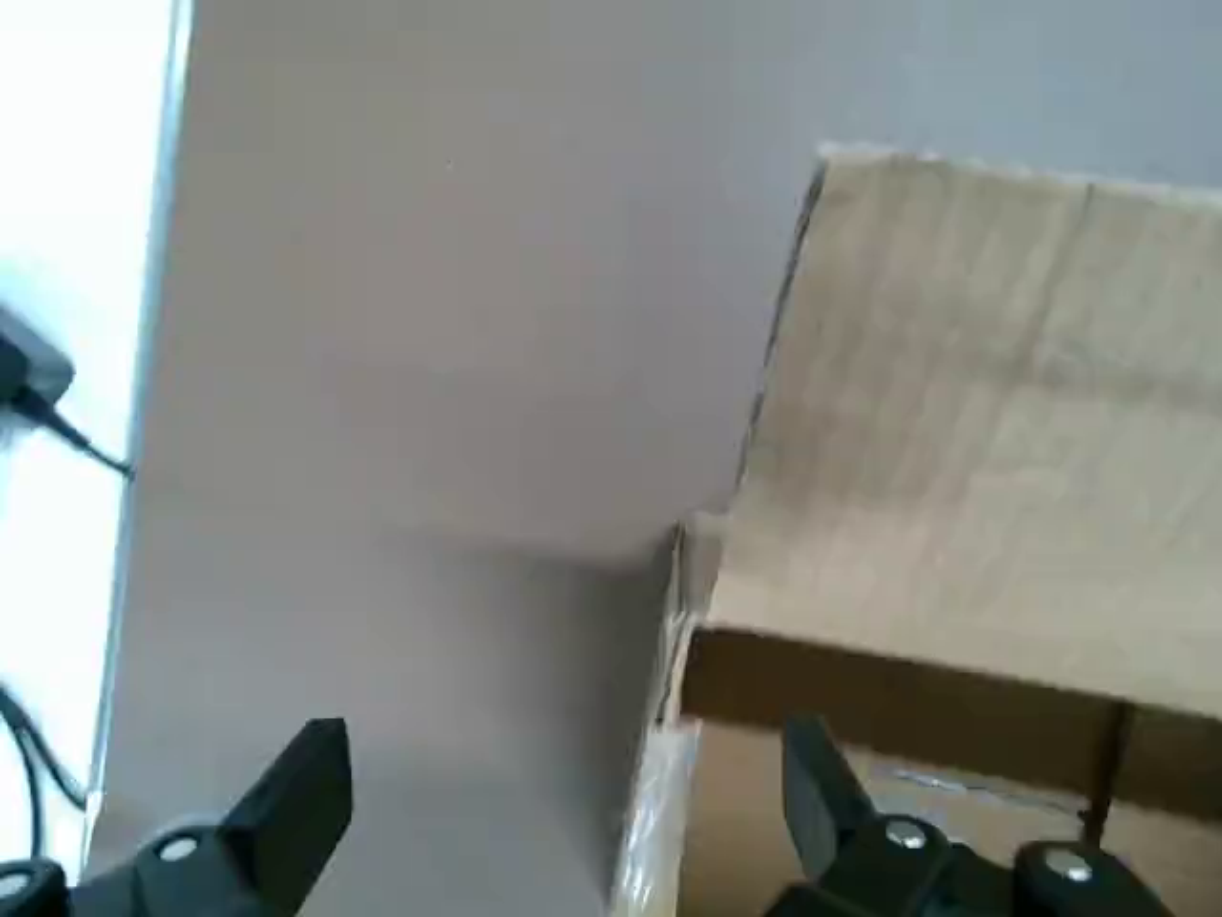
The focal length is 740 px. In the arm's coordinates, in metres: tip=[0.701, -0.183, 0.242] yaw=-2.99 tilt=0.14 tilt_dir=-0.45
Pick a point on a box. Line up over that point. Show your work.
Box: pixel (961, 554)
Going straight down, the gripper lands at: (649, 548)
Gap right in the image ≈ 0.084 m
Gap up in the image ≈ 0.034 m
Image right, in the arm's axes = (cos(yaw), sin(yaw)) = (cos(-2.99), sin(-2.99)) = (-0.989, -0.151)
Image up, in the arm's axes = (-sin(yaw), cos(yaw)) = (0.151, -0.989)
Move = gap right * image right + gap up * image up = 0.084 * (-0.989, -0.151) + 0.034 * (0.151, -0.989) = (-0.078, -0.046) m
New position = tip + move = (0.701, -0.183) + (-0.078, -0.046) = (0.623, -0.229) m
Distance to move = sqrt((-0.078)^2 + (-0.046)^2) = 0.091 m
Lined up to begin with (within 0.02 m)? 0.091 >= 0.02, so no
